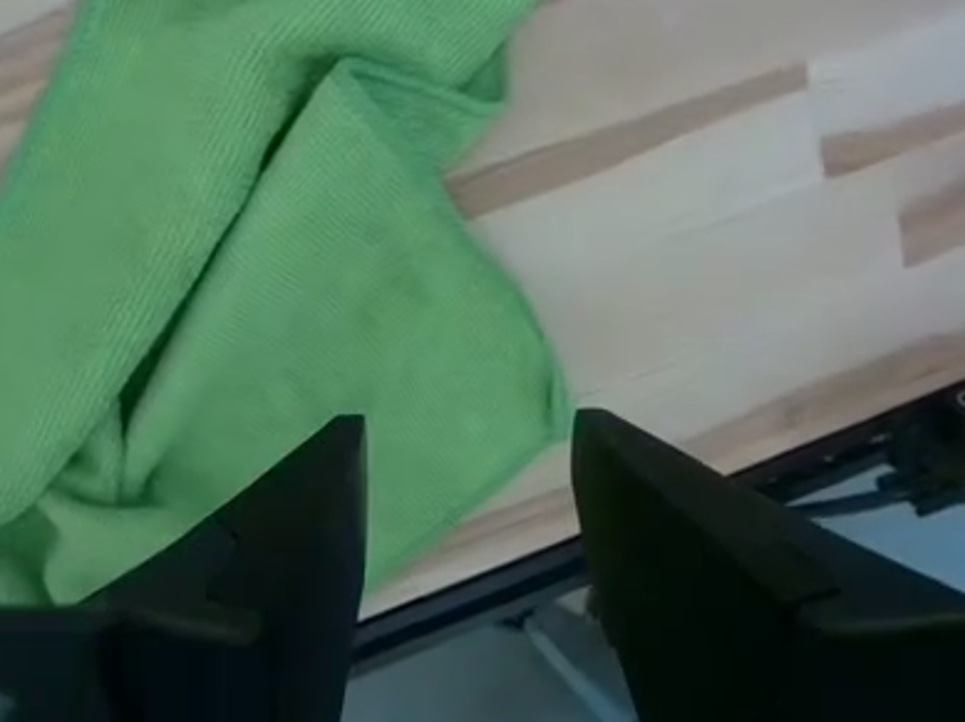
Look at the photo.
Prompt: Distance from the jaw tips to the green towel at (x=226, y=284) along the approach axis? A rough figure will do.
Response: Looks like 5 in.

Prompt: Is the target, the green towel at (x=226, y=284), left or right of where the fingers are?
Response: Left, that's it.

